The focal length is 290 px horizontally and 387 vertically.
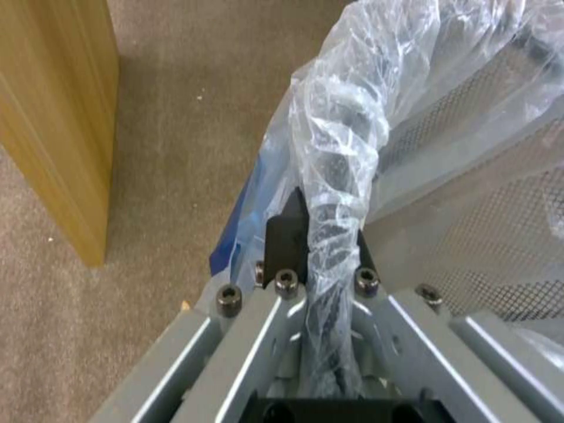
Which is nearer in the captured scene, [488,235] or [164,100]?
[488,235]

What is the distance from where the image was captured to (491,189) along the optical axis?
201 millimetres

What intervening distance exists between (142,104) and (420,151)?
54.1 cm

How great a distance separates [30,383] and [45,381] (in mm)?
15

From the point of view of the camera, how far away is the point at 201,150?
21.57 inches

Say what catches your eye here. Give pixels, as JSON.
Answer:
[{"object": "bunched bag", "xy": [352, 117]}]

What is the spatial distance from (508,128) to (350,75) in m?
0.122

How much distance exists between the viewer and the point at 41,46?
0.952ft

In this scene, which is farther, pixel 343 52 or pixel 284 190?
pixel 284 190

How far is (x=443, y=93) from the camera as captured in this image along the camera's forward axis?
16.4cm

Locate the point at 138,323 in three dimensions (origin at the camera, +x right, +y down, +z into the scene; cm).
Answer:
(-20.4, 11.9, 40.6)

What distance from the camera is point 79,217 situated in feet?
1.179

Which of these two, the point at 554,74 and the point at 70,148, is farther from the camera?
the point at 70,148

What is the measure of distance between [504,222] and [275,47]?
62.6cm

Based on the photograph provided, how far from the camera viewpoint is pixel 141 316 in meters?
0.410

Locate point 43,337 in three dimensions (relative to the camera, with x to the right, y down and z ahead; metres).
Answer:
(-0.317, 0.126, 0.376)

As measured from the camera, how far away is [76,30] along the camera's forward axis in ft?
1.259

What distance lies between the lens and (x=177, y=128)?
0.558 m
